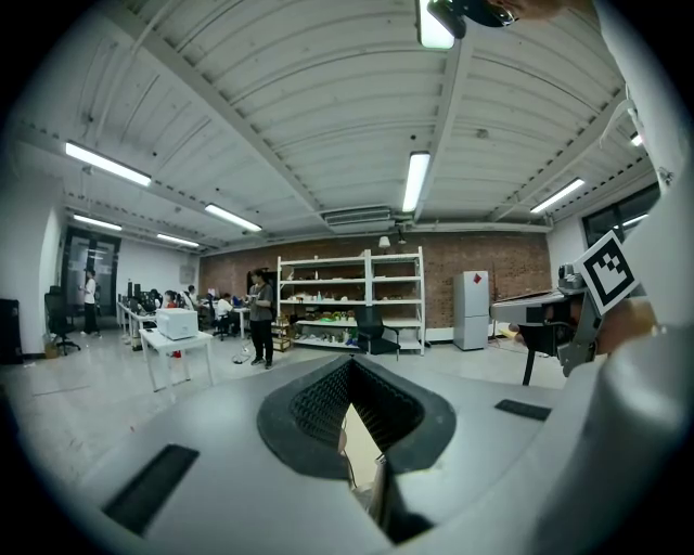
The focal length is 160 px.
Q1. closer one? pixel <399, 142> / pixel <217, 246>
A1. Pretty sure it's pixel <399, 142>.

Q2. Work out how far pixel <274, 269> is from the camera's viewpoint.
A2. Somewhere near 4.10 m.

Q3. What is the Euclidean distance between pixel <466, 224> and pixel <241, 259>?
A3. My estimate is 5.92 m.

Q4. How far away does pixel <241, 259> sit from the point where this was shot?
A4. The camera is 4.40 m from pixel <241, 259>.

